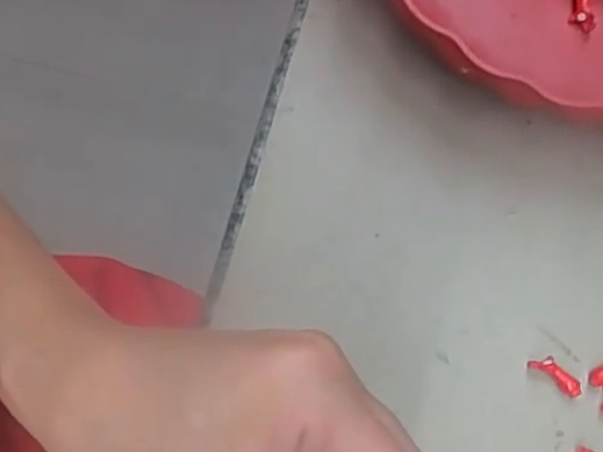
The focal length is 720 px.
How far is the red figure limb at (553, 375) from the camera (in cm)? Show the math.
Edge pixels: (529, 360), (580, 396)
Real span: about 2.6 cm
Span in the image = sqrt((580 - 529)^2 + (396 - 360)^2) = 62 px
Depth = focal length * real span / span in the image = 720 * 2.6 / 62 = 30.2 cm
